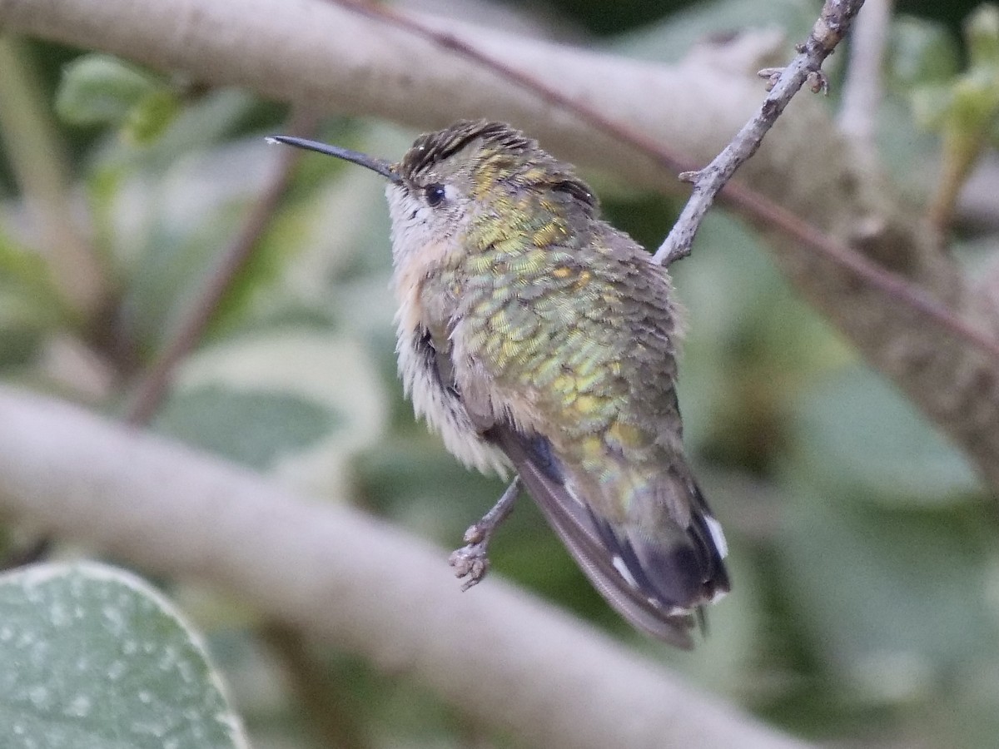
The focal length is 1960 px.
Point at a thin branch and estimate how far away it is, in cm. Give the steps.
Pixel: (216, 280)
Opposite edges: (135, 421), (315, 116)
Span in pixels = √((315 - 135)² + (421 - 116)²) = 354 px
Physical span ≈ 5.0 cm
Distance = focal length · physical span / span in pixels = 1960 · 5.0 / 354 = 27.7 cm
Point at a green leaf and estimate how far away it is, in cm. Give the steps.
Pixel: (280, 404)
Opposite edges: (175, 394), (386, 415)
Span in pixels = √((386 - 175)² + (415 - 394)²) = 212 px
Physical span ≈ 3.5 cm
Distance = focal length · physical span / span in pixels = 1960 · 3.5 / 212 = 32.4 cm
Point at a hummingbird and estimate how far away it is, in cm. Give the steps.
Pixel: (549, 364)
Opposite edges: (429, 136), (689, 643)
Span in pixels = √((689 - 429)² + (643 - 136)²) = 570 px
Physical span ≈ 5.9 cm
Distance = focal length · physical span / span in pixels = 1960 · 5.9 / 570 = 20.3 cm
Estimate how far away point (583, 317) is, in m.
0.20
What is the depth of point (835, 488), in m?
0.33
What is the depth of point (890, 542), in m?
0.33
